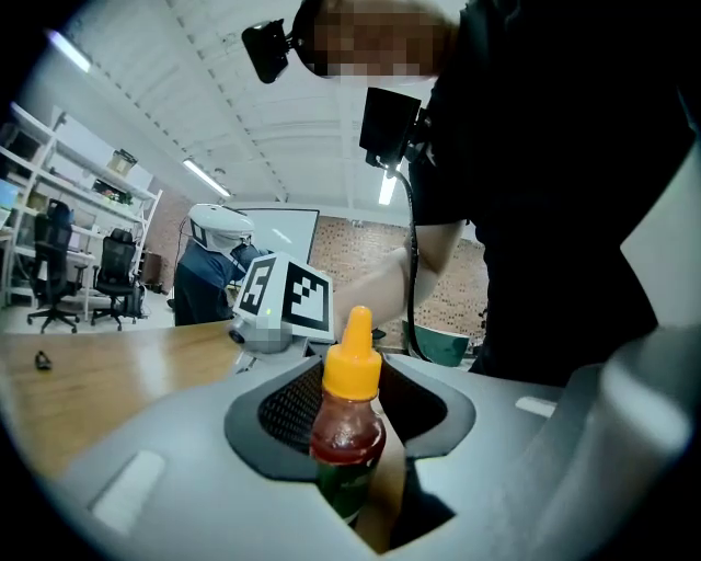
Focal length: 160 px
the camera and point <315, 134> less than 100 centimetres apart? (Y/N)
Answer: N
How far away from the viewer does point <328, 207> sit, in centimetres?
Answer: 351.5 centimetres
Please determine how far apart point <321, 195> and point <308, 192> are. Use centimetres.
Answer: 30.0 centimetres
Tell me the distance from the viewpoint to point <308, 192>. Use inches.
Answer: 131.4 inches
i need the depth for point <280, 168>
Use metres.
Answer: 2.619 metres
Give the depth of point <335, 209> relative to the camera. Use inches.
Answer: 137.6 inches
